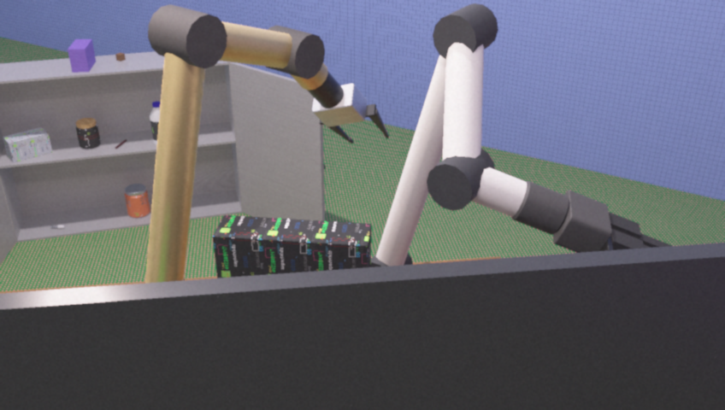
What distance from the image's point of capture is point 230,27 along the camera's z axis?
1.029 meters

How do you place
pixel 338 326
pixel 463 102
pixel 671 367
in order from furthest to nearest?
pixel 463 102 → pixel 671 367 → pixel 338 326

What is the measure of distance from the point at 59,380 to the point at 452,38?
0.552 metres

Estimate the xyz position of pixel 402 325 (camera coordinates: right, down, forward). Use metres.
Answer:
(0.032, 0.096, 0.593)

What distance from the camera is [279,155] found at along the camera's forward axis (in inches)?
101.39

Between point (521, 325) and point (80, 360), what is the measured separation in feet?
1.146

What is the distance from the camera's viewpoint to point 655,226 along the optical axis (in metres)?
2.767

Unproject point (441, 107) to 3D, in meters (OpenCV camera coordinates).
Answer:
(0.098, -0.121, 0.920)

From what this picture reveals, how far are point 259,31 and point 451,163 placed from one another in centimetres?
42.6

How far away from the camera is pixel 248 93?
2.551m

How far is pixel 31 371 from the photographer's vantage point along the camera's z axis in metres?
0.569

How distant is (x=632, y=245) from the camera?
0.825m

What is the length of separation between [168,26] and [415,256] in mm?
1730

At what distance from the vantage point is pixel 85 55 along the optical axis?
2.429m

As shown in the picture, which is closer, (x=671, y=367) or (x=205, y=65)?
(x=671, y=367)

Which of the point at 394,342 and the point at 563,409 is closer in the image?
the point at 394,342

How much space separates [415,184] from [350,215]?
183.9 cm

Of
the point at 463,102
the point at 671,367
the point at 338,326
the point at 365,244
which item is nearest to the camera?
the point at 338,326

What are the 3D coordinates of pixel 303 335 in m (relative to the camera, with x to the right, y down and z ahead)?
(-0.047, 0.103, 0.585)

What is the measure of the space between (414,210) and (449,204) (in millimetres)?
193

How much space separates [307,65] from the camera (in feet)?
3.810

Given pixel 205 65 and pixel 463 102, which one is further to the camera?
pixel 205 65

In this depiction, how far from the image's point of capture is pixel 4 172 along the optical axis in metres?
2.592
